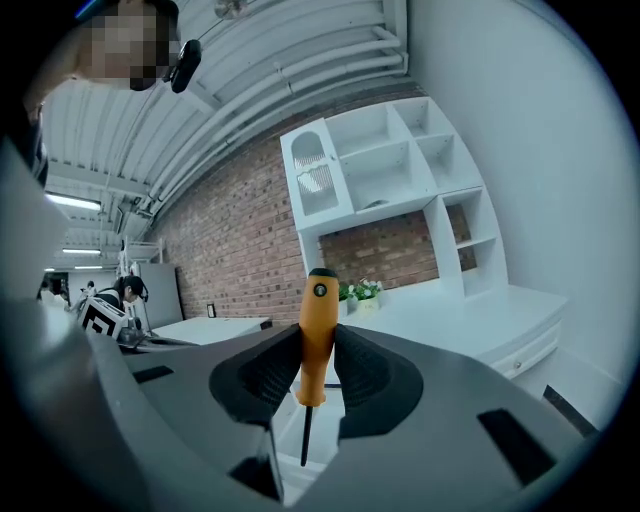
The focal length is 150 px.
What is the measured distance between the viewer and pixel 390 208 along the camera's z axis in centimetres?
68.2

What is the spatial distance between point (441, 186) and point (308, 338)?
1096mm

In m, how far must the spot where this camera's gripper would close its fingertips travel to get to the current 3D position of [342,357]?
0.033

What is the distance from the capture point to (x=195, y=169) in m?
1.396

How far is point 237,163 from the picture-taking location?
1.370 meters

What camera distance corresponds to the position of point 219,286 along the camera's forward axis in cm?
138.2

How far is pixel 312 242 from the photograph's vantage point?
910 mm

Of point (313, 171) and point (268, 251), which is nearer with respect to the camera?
point (313, 171)

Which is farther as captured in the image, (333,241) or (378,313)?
(333,241)

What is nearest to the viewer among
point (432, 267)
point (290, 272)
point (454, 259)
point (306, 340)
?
point (306, 340)

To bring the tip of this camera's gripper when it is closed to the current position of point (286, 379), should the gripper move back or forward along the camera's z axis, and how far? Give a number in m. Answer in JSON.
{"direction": "back", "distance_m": 0.029}

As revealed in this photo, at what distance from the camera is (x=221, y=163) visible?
146.5 cm

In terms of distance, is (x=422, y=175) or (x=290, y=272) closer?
(x=422, y=175)

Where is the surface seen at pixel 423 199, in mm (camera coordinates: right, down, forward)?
(503, -263, 623)

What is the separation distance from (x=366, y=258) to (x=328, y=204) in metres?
0.449

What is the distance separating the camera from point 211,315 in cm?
139.4

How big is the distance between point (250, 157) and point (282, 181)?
564mm

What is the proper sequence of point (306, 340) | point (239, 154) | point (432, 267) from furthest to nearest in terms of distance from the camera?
1. point (239, 154)
2. point (432, 267)
3. point (306, 340)

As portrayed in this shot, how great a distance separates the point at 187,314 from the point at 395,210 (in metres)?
2.635

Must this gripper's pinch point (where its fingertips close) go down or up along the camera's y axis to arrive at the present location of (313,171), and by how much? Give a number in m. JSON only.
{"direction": "up", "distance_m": 0.491}

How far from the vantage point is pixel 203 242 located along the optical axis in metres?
1.491

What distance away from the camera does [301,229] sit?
751 millimetres

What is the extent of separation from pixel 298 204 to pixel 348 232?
0.402 meters

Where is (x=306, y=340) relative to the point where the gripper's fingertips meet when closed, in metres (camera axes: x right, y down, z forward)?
(-0.002, 0.008, -0.009)

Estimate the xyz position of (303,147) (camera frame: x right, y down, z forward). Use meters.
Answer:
(-0.092, -0.621, 0.773)

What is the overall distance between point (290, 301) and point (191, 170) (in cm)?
199.3

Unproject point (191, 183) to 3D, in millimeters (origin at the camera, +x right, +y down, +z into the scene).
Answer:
(-1849, -1017, 1680)
